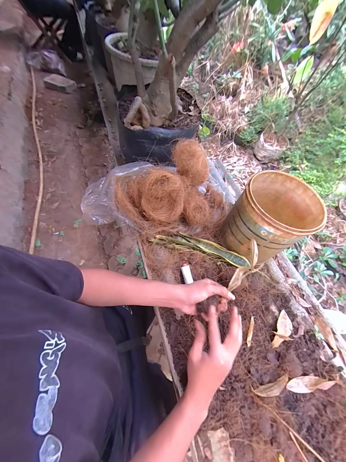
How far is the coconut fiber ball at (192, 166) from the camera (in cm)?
52.3
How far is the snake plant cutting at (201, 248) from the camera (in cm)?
48.8
